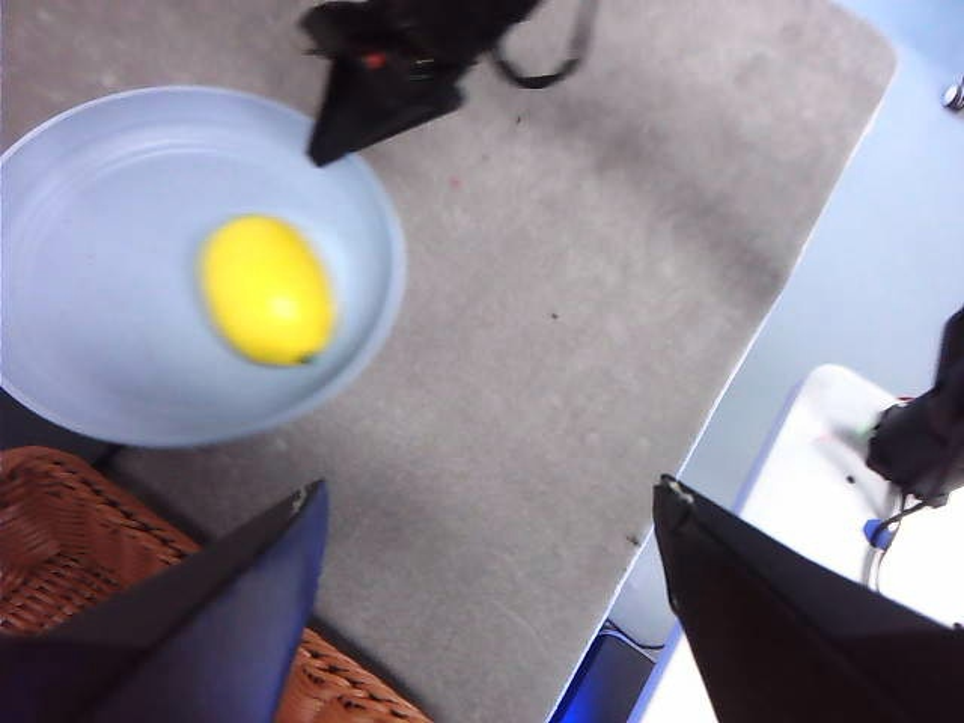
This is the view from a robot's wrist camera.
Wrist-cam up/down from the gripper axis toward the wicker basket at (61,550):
Down
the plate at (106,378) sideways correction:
Left: 22.0 centimetres
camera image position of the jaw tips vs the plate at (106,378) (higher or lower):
Lower
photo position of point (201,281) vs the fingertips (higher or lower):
Higher
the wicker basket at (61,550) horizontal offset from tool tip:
Left: 22.6 centimetres
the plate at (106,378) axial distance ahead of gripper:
24.8 centimetres
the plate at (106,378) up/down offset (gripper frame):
Down: 7.4 centimetres
